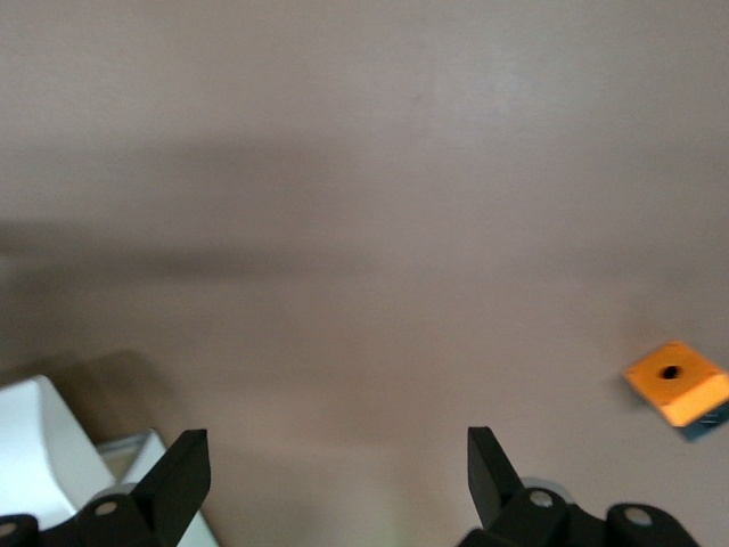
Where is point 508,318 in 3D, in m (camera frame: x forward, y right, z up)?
(0.511, 0.164, -0.050)

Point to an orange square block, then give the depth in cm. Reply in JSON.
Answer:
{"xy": [674, 382], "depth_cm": 48.9}

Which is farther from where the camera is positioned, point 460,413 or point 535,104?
point 460,413

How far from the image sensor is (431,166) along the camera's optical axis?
17.75 inches

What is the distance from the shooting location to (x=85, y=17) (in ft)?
1.297

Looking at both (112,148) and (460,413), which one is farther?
(460,413)

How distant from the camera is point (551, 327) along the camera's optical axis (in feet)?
1.697

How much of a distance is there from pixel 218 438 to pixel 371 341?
0.770ft

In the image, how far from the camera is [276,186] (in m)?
0.452

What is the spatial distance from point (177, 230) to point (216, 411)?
0.228 m

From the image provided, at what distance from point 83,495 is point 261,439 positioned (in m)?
0.191

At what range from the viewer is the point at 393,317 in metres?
0.505

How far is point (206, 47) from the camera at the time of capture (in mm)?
407

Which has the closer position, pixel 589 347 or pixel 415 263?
pixel 415 263

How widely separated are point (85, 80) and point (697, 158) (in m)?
0.617

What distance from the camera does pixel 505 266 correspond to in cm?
49.0

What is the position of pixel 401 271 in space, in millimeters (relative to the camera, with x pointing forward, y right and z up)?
(488, 38, 4)

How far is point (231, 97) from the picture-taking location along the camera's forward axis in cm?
42.2
